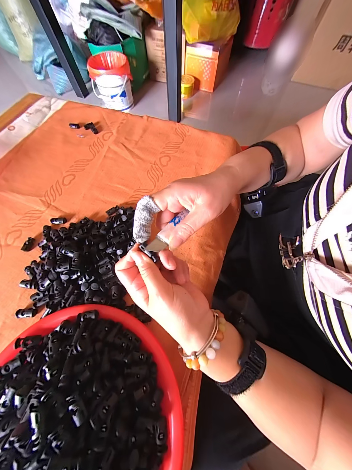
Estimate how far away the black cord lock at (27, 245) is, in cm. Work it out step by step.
Opposite edges: (33, 238), (25, 251)
Real size ~ 3.1 cm
Size in pixels = sqrt((33 - 25)**2 + (251 - 238)**2) = 15 px
Focal length ~ 160 px
Distance = focal length * real size / size in pixels = 160 * 3.1 / 15 = 33.1 cm
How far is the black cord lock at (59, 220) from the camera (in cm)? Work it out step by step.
Opposite edges: (49, 221), (67, 221)
Real size ~ 3.5 cm
Size in pixels = 67 - 49 = 18 px
Distance = focal length * real size / size in pixels = 160 * 3.5 / 18 = 31.1 cm
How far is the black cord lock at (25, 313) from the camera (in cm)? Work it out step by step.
Opposite edges: (15, 314), (37, 312)
Real size ~ 3.5 cm
Size in pixels = sqrt((37 - 15)**2 + (314 - 312)**2) = 22 px
Distance = focal length * real size / size in pixels = 160 * 3.5 / 22 = 25.5 cm
